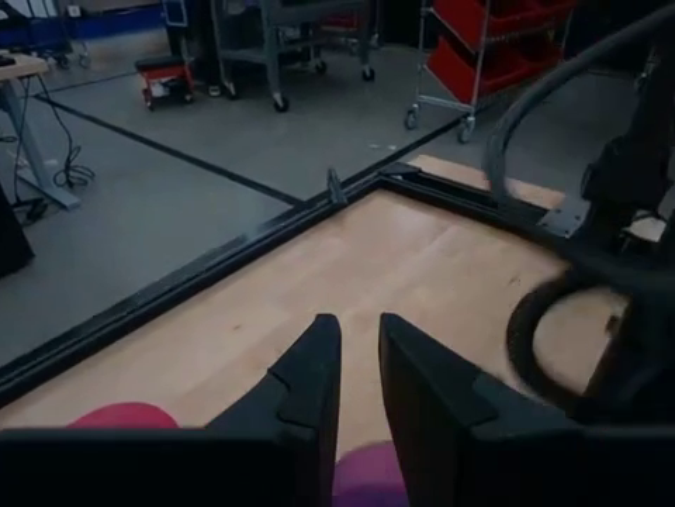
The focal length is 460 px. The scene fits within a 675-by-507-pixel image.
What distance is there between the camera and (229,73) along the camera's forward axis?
3.729m

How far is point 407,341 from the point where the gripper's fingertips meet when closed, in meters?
0.022

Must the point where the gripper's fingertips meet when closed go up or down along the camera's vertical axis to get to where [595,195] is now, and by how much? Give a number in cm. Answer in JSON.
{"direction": "up", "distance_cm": 9.6}

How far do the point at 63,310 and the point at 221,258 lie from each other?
139.6cm

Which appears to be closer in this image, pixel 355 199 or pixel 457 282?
pixel 457 282

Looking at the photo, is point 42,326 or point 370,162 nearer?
point 42,326

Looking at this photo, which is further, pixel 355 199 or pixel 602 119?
pixel 602 119

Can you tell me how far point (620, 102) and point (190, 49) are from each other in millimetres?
3463

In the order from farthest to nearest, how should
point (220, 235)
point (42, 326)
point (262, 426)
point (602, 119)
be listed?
point (602, 119), point (220, 235), point (42, 326), point (262, 426)

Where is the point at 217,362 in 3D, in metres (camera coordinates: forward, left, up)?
(0.499, 0.134, -0.121)

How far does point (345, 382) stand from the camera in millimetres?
473

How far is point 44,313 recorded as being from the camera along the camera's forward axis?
5.525 feet

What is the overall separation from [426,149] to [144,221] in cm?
172.3

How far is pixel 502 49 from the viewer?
120.08 inches

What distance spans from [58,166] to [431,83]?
8.790 feet

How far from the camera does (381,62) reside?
185.12 inches

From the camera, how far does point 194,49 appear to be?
378.0cm

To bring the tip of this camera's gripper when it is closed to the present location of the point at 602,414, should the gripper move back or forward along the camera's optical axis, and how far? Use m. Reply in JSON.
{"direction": "forward", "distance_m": 0.082}

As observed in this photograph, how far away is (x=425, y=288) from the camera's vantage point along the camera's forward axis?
0.602m

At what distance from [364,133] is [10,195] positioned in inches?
84.21

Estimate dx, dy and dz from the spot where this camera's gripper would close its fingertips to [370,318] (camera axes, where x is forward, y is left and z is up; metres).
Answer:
(0.444, -0.033, -0.059)

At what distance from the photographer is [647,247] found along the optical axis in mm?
630

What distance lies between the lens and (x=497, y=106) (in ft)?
11.454

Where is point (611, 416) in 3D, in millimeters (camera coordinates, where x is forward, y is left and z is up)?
(188, -112, -67)

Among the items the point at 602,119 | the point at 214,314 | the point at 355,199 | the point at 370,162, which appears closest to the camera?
the point at 214,314

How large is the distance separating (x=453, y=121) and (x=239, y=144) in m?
1.499

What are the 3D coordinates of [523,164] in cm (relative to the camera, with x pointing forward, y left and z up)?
(265.7, -107.0, 51.3)
